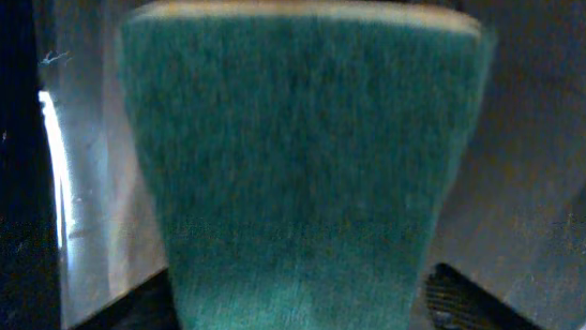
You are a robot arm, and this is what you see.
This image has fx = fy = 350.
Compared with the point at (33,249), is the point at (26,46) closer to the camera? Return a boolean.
True

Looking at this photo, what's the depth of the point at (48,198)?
96 millimeters.

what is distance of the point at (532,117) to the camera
83 millimeters.

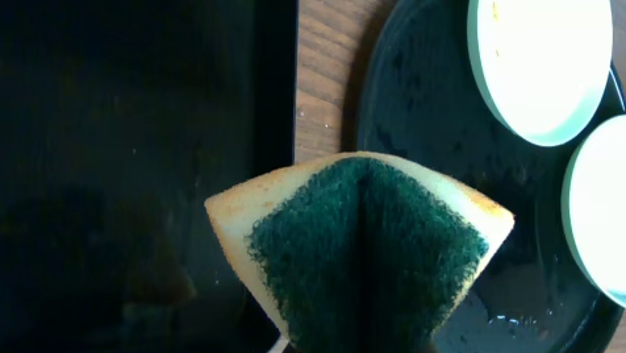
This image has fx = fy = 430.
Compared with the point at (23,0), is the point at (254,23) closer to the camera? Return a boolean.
False

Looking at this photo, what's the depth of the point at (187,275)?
219 millimeters.

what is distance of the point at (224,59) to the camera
235 millimeters.

